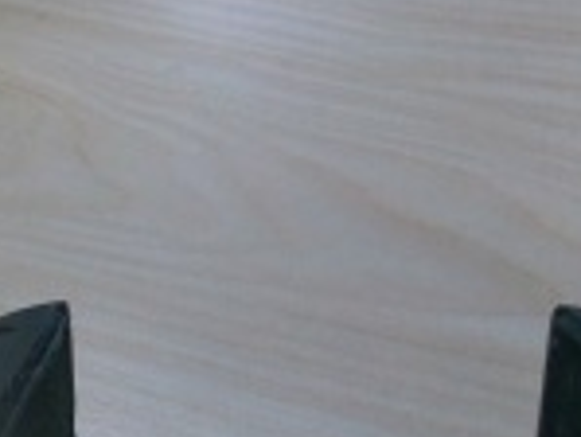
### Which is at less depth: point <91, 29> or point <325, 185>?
point <325, 185>

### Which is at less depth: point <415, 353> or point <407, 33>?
point <415, 353>

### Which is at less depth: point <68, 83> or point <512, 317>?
point <512, 317>

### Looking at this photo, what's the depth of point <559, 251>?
about 17.3 cm

